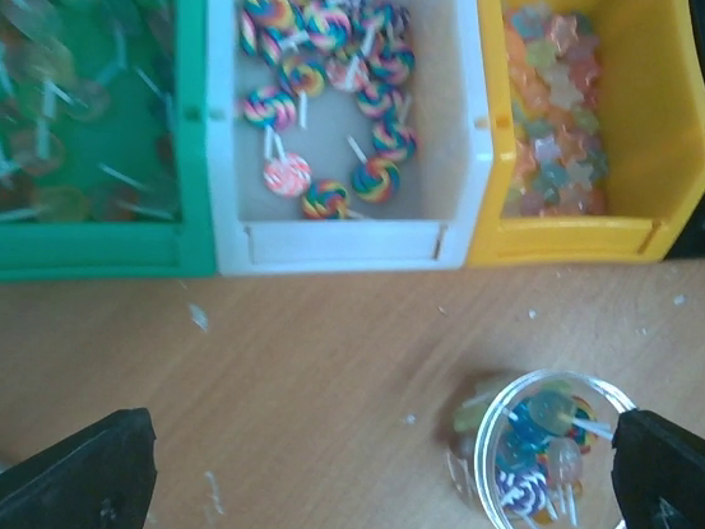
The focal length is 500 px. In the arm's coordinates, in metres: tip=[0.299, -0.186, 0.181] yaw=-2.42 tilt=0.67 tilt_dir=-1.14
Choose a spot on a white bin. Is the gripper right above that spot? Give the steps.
White bin: pixel (421, 228)
Going straight down, the gripper lands at: (313, 392)
Gap right in the picture: about 0.046 m
Gap up in the picture: about 0.078 m
Picture right, in the arm's axes = (cos(yaw), sin(yaw)) = (cos(-2.42), sin(-2.42)) = (-0.751, -0.661)
Picture up, in the arm's axes = (-sin(yaw), cos(yaw)) = (0.661, -0.751)
Move = gap right * picture right + gap up * picture up = 0.046 * (-0.751, -0.661) + 0.078 * (0.661, -0.751) = (0.017, -0.089) m
Goal = tip + move = (0.299, -0.186) + (0.017, -0.089) = (0.316, -0.275) m
Distance to move = sqrt(0.017^2 + (-0.089)^2) = 0.091 m
Lined up (within 0.02 m)? 0.091 >= 0.02, so no
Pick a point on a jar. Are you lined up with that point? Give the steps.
Jar: pixel (532, 451)
Going straight down, the gripper lands at: (313, 392)
Gap right in the picture: about 0.107 m
Gap up in the picture: about -0.029 m
Picture right, in the arm's axes = (cos(yaw), sin(yaw)) = (cos(-2.42), sin(-2.42)) = (-0.751, -0.661)
Picture up, in the arm's axes = (-sin(yaw), cos(yaw)) = (0.661, -0.751)
Move = gap right * picture right + gap up * picture up = 0.107 * (-0.751, -0.661) + (-0.029) * (0.661, -0.751) = (-0.100, -0.049) m
Goal = tip + move = (0.299, -0.186) + (-0.100, -0.049) = (0.199, -0.235) m
Distance to move = sqrt((-0.100)^2 + (-0.049)^2) = 0.111 m
Lined up (within 0.02 m)? 0.111 >= 0.02, so no
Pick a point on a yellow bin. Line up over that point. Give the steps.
Yellow bin: pixel (659, 135)
Going straight down, the gripper lands at: (313, 392)
Gap right in the picture: about 0.179 m
Gap up in the picture: about 0.135 m
Picture right, in the arm's axes = (cos(yaw), sin(yaw)) = (cos(-2.42), sin(-2.42)) = (-0.751, -0.661)
Picture up, in the arm's axes = (-sin(yaw), cos(yaw)) = (0.661, -0.751)
Move = gap right * picture right + gap up * picture up = 0.179 * (-0.751, -0.661) + 0.135 * (0.661, -0.751) = (-0.045, -0.220) m
Goal = tip + move = (0.299, -0.186) + (-0.045, -0.220) = (0.254, -0.406) m
Distance to move = sqrt((-0.045)^2 + (-0.220)^2) = 0.225 m
Lined up to begin with (within 0.02 m)? 0.225 >= 0.02, so no
